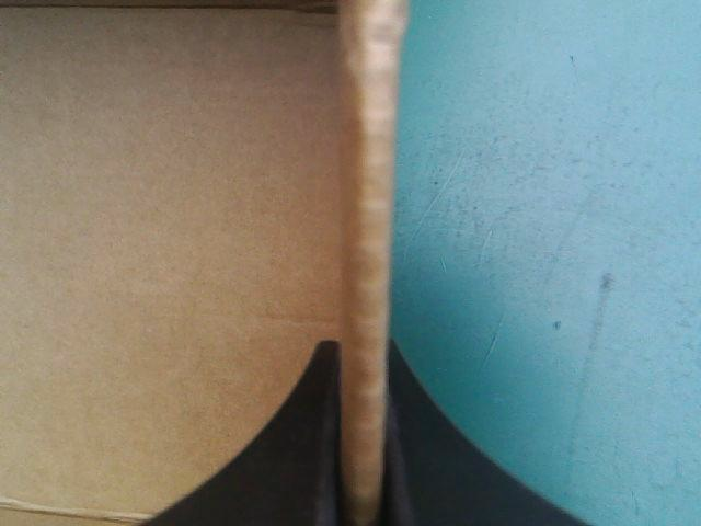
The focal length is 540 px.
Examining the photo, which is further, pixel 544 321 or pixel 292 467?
pixel 544 321

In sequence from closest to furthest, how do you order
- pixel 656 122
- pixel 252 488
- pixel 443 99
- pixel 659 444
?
pixel 252 488 < pixel 659 444 < pixel 656 122 < pixel 443 99

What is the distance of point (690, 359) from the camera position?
0.994 ft

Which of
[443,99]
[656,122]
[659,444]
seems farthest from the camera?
[443,99]

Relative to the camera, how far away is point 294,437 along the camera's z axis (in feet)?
0.263

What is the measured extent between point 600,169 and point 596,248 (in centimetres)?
5.0

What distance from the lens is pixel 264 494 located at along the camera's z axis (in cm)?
6.5

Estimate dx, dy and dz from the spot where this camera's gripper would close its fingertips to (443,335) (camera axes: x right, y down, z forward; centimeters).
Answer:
(5.8, 3.0, 22.1)

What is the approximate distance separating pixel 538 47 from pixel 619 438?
0.247m

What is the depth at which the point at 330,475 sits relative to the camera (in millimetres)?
71

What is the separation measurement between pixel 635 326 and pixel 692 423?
0.058 m

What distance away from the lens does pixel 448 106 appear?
0.373 m

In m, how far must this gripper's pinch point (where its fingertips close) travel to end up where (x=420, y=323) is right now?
0.232

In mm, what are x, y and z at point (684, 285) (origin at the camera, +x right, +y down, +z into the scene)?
(191, 27, 311)

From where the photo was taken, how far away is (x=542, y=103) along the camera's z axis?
355mm

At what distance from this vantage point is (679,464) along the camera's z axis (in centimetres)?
29.4

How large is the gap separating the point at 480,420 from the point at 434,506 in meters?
0.286

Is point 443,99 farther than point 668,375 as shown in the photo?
Yes

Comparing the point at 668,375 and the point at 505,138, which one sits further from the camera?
the point at 505,138

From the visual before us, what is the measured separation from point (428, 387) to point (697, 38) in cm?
27.1

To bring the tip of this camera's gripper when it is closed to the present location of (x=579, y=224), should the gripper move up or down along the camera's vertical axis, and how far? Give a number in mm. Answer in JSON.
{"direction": "up", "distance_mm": 40}

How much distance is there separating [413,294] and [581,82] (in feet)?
0.569

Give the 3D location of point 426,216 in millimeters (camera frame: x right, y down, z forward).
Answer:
(52, -14, 362)

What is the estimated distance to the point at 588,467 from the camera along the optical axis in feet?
1.005

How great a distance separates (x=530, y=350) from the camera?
32.7 centimetres

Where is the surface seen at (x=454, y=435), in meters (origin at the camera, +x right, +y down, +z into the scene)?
(0.016, 0.030, 0.082)

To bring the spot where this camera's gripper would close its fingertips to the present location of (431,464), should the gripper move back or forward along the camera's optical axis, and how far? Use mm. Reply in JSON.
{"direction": "back", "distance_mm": 50}
